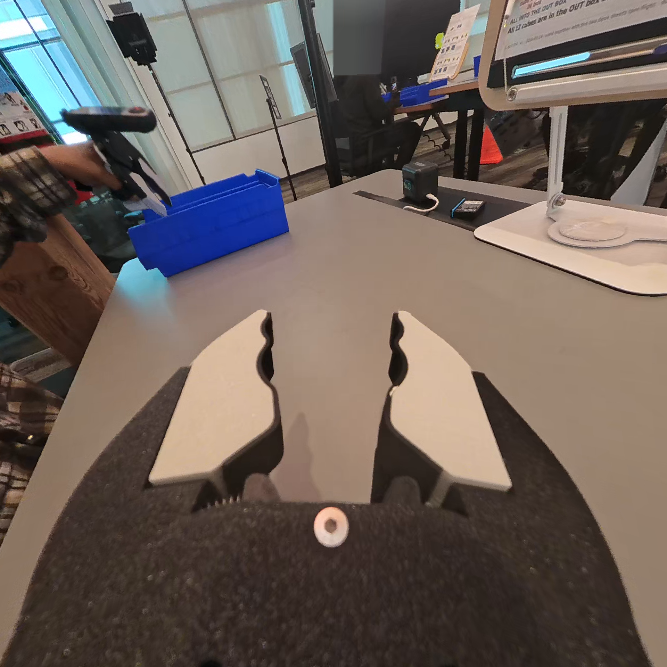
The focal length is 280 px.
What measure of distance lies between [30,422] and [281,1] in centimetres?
582.3

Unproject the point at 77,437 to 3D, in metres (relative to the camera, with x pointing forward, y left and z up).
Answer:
(0.275, 0.251, -0.102)

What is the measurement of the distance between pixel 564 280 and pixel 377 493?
0.292 metres

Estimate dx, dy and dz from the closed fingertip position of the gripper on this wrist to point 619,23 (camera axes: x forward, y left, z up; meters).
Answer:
(0.085, -0.234, 0.244)

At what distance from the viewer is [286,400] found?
25.4cm

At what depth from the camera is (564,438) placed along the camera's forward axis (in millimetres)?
182

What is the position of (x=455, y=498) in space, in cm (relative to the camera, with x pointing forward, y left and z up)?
(6.0, -2.6, -3.5)

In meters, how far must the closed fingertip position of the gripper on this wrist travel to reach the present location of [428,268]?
0.270

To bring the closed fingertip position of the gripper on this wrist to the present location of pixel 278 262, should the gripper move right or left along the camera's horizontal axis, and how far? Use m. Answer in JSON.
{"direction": "left", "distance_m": 0.095}

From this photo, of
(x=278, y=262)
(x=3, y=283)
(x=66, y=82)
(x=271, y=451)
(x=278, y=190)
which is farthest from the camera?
(x=66, y=82)

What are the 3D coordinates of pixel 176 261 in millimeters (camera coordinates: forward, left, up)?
(533, 298, 137)

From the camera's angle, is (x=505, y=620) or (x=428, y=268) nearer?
(x=505, y=620)

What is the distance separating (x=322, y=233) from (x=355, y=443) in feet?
1.435

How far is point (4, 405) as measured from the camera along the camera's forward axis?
1.006 feet

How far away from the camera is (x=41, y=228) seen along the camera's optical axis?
45.5 cm

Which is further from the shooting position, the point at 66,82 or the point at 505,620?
the point at 66,82

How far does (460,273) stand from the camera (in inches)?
13.65

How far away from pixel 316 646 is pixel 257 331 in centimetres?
8.7

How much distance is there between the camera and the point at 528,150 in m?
3.226

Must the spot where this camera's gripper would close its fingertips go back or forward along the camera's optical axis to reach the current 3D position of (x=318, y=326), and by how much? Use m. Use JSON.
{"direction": "forward", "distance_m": 0.183}

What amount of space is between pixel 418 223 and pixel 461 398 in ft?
1.545

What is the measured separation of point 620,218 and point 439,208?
0.812ft

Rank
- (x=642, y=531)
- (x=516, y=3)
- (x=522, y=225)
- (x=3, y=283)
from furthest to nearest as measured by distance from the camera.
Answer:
(x=3, y=283) → (x=522, y=225) → (x=516, y=3) → (x=642, y=531)

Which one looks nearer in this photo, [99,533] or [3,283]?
[99,533]

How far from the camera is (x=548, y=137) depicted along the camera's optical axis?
6.414ft

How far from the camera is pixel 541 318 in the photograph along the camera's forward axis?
0.862 feet

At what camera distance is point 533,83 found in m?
0.295
